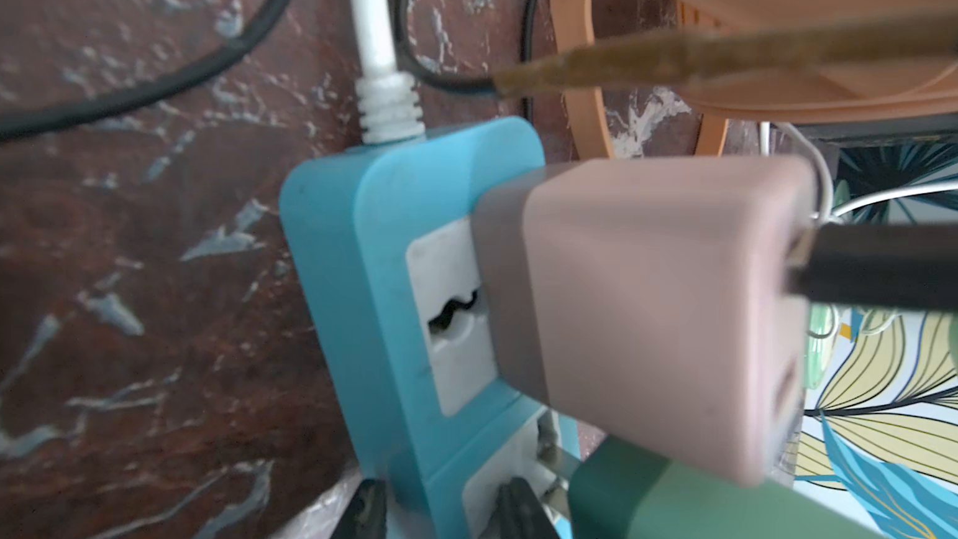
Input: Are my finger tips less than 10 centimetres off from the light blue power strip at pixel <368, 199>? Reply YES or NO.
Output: YES
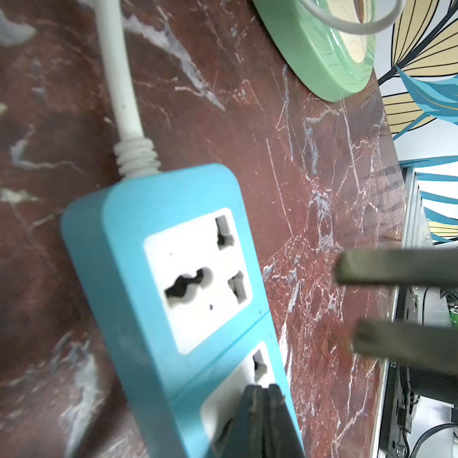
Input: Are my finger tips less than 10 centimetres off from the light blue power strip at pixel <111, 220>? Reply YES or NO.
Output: YES
